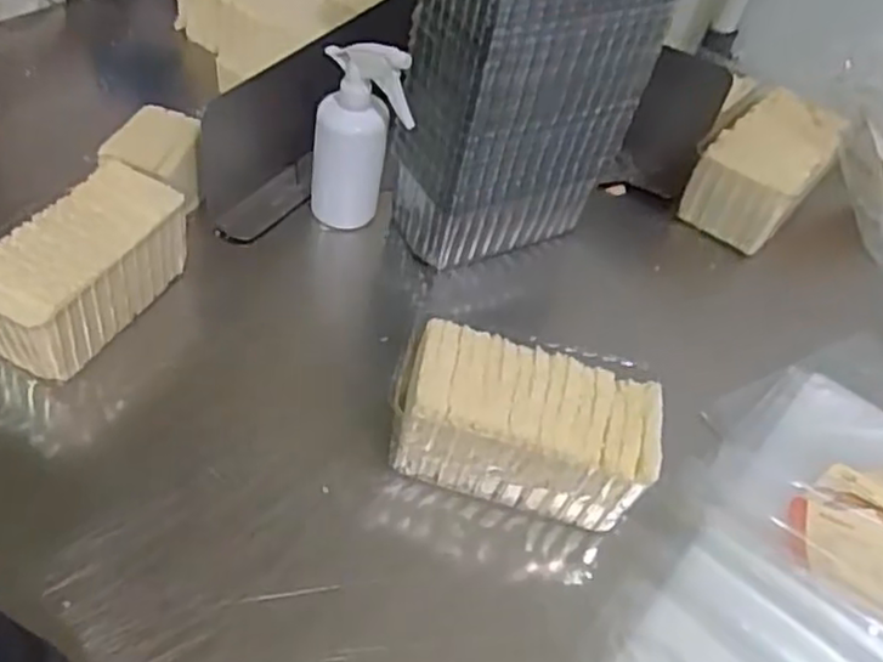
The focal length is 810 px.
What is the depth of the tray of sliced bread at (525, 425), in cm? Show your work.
Edge pixels: (397, 389), (661, 466)
Real span ≈ 22.9 cm
Span in the image = √((661 − 397)² + (466 − 389)²) = 275 px
Distance from the camera = focal length × real span / span in the image = 810 × 22.9 / 275 = 67.5 cm
